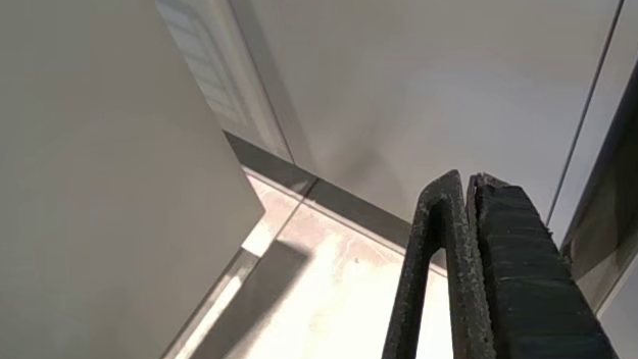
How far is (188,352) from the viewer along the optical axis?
0.82 m

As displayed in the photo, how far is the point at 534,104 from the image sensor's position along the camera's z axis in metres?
0.45

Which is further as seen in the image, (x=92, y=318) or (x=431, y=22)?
(x=92, y=318)

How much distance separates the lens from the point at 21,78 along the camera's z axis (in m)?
0.44

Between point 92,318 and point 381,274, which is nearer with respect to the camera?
point 92,318

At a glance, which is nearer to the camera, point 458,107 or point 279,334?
point 458,107

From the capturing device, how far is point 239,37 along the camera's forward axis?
63.5cm

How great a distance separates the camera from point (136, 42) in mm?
509

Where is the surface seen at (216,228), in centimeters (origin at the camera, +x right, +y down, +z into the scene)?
(-10.6, 5.4, 73.0)

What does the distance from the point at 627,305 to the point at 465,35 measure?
217 millimetres

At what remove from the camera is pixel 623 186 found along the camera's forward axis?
1.540ft

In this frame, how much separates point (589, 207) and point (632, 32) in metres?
0.20

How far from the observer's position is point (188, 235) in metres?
0.69

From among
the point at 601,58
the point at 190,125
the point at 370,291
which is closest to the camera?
the point at 601,58

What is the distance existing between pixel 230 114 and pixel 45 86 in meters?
0.37

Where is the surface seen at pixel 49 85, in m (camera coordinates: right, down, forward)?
(-0.170, -0.060, 0.459)

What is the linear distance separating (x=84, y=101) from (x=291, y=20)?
16.9 cm

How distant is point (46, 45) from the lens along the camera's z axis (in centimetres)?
44.3

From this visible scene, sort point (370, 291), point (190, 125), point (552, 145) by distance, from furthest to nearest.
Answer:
point (370, 291) → point (190, 125) → point (552, 145)

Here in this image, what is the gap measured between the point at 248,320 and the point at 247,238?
0.345 feet

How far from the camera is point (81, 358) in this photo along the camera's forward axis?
62.3 centimetres

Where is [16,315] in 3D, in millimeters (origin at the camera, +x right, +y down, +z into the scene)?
(-223, 103, 526)

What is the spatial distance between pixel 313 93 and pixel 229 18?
0.322ft
